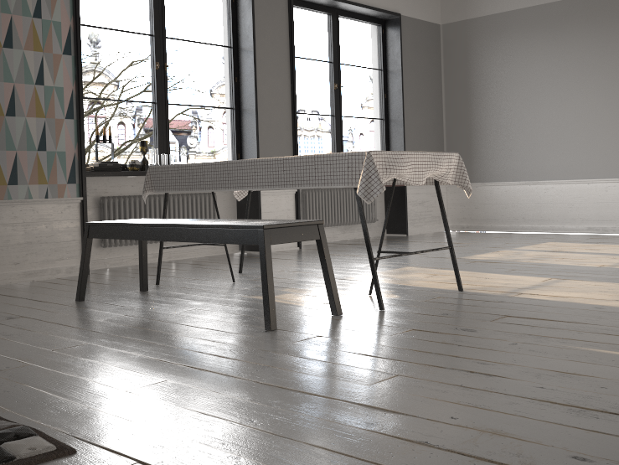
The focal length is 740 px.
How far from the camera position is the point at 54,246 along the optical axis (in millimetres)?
5655

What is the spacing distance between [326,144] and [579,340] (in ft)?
166

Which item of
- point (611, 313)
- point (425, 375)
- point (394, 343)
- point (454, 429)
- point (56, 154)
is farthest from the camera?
point (56, 154)

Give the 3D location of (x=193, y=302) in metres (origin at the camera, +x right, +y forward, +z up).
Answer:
(-0.64, 4.18, -0.38)

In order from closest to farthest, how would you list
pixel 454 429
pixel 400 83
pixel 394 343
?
pixel 454 429
pixel 394 343
pixel 400 83

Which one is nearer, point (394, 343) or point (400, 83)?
point (394, 343)

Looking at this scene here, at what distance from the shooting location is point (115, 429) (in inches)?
78.6

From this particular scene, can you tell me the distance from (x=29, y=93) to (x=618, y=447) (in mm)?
4925

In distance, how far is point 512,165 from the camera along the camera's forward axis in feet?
28.5

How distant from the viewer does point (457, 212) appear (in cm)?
925

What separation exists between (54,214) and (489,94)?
212 inches

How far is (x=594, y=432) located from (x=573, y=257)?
4115mm

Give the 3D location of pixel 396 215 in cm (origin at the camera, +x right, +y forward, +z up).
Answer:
(104, 880, 20)

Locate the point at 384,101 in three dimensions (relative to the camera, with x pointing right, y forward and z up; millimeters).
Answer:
(899, 8739, 1559)

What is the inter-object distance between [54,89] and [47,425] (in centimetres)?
407

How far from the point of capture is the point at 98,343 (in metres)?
3.16

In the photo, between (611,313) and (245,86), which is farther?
(245,86)

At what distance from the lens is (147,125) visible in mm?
42243

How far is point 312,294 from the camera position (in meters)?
4.28

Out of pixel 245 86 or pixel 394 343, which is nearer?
pixel 394 343

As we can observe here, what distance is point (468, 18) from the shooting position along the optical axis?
29.3 ft

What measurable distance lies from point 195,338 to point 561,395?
1.58m

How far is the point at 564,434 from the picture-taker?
179 centimetres
